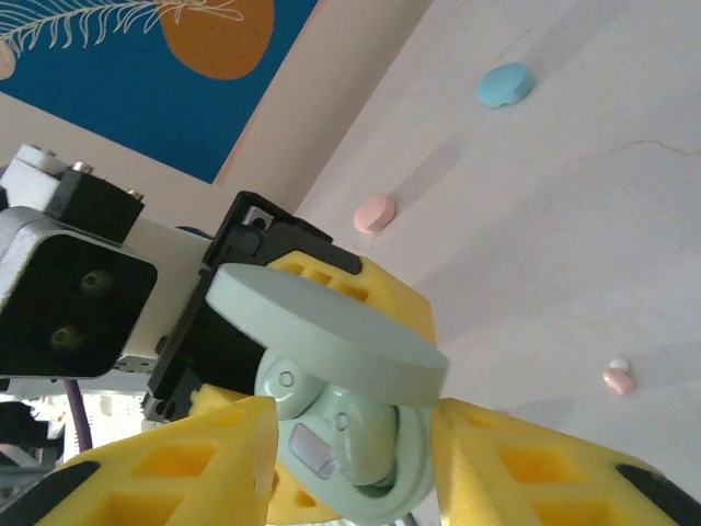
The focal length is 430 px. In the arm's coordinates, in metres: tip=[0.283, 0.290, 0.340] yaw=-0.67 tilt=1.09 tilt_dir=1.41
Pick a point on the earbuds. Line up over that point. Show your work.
Earbuds: at (368, 433)
Spot straight below the gripper: (364, 417)
Offset right in the image ≈ 0.002 m
Offset up in the image ≈ -0.004 m
Image right, in the arm's axes = (cos(yaw), sin(yaw)) = (cos(-0.67), sin(-0.67)) = (0.784, -0.621)
Image up, in the arm's axes = (-sin(yaw), cos(yaw)) = (0.621, 0.784)
Move = offset right × image right + offset up × image up = 0.002 × (0.784, -0.621) + (-0.004) × (0.621, 0.784) = (-0.001, -0.004) m
Target = tip + move = (0.283, 0.290) + (-0.001, -0.004) = (0.282, 0.286) m
Length of the move = √((-0.001)² + (-0.004)²) = 0.004 m
Already lined up (within 0.02 m)? 0.004 < 0.02, so yes
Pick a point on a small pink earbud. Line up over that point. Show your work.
Small pink earbud: at (618, 378)
Spot straight below the gripper: (364, 417)
Offset right in the image ≈ -0.013 m, ignoring height (the point only appears right of the landing spot because of the viewpoint)
Offset up in the image ≈ 0.047 m
Image right, in the arm's axes = (cos(yaw), sin(yaw)) = (cos(-0.67), sin(-0.67)) = (0.784, -0.621)
Image up, in the arm's axes = (-sin(yaw), cos(yaw)) = (0.621, 0.784)
Move = offset right × image right + offset up × image up = -0.013 × (0.784, -0.621) + 0.047 × (0.621, 0.784) = (0.019, 0.045) m
Target = tip + move = (0.283, 0.290) + (0.019, 0.045) = (0.302, 0.335) m
Length of the move = √(0.019² + 0.045²) = 0.049 m
Already lined up (within 0.02 m)? 0.049 ≥ 0.02, so no
